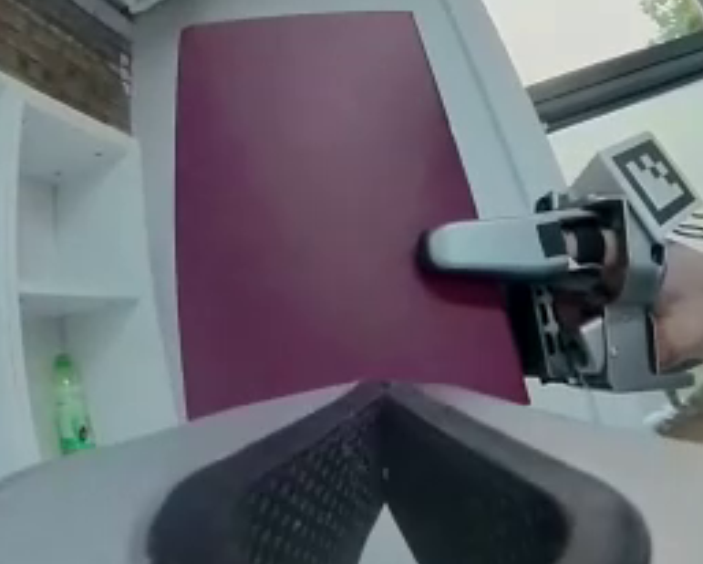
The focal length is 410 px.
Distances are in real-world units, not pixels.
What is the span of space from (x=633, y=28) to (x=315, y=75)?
1.540 m

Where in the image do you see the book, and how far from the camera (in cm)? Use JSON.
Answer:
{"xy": [313, 212], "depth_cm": 20.9}

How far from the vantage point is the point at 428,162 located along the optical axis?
0.222 meters

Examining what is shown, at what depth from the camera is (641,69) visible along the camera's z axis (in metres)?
1.048

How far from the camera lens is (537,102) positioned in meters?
1.142

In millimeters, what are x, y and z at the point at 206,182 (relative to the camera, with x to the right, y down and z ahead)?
(-77, -50, 209)

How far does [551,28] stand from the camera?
3.860 ft

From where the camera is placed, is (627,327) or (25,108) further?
(25,108)

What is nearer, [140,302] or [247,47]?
[247,47]

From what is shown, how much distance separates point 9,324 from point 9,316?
0.036 ft

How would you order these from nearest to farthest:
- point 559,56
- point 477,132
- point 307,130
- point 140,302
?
point 307,130 → point 140,302 → point 477,132 → point 559,56

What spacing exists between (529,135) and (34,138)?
1064 millimetres

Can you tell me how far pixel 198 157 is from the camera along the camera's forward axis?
213mm

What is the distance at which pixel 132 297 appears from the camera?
742 mm

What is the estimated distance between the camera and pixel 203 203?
0.675ft

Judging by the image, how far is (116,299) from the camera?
28.20 inches

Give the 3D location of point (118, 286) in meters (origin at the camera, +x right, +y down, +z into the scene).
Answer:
(-0.416, 0.021, 0.711)

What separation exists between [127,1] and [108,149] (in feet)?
2.301
